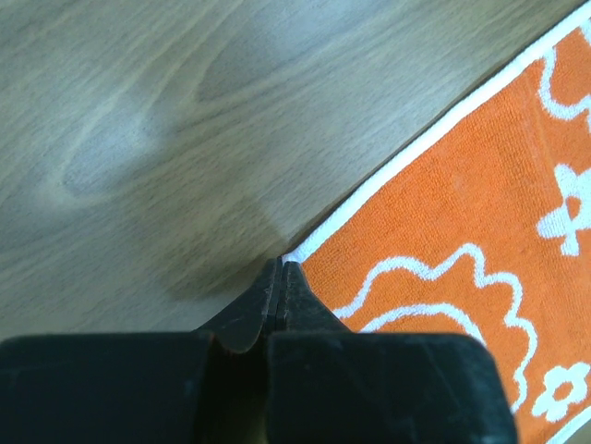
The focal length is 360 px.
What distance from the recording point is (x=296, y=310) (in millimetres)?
91

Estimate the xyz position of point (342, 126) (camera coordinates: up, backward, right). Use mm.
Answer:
(41, -147, 18)

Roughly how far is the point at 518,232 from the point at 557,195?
27 mm

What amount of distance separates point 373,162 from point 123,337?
137 mm

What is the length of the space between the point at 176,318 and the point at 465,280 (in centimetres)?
14.3

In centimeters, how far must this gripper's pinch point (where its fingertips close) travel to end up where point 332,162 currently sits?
4.8

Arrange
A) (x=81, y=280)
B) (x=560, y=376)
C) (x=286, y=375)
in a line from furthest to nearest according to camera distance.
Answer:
(x=560, y=376), (x=81, y=280), (x=286, y=375)

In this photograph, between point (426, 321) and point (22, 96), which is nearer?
point (22, 96)

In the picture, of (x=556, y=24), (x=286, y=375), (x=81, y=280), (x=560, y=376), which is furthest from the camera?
(x=560, y=376)

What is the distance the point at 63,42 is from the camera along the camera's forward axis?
0.374 ft

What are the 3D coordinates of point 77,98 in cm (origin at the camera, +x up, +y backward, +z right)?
(4.3, -12.0, -7.4)

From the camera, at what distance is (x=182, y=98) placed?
128 mm

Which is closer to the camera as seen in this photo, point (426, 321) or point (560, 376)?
point (426, 321)

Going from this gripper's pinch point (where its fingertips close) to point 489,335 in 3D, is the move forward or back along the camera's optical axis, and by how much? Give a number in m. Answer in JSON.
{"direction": "forward", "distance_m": 0.056}

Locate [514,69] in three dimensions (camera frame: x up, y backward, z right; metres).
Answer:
(0.070, -0.159, 0.097)

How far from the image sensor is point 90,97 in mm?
121

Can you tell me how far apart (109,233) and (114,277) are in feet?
0.06

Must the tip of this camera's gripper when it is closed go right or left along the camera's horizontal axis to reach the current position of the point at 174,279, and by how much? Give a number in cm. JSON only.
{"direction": "left", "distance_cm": 4.5}

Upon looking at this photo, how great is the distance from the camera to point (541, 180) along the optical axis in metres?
0.18

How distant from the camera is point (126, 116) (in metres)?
0.12

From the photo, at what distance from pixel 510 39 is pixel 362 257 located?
115 millimetres

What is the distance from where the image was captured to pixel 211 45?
12.6 centimetres

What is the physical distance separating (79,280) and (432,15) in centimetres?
17.4

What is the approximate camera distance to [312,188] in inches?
5.99

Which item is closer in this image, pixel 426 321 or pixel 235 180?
pixel 235 180

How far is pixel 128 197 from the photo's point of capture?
0.438 ft

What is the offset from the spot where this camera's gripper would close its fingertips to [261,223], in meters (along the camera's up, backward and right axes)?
(0.018, -0.001, -0.009)
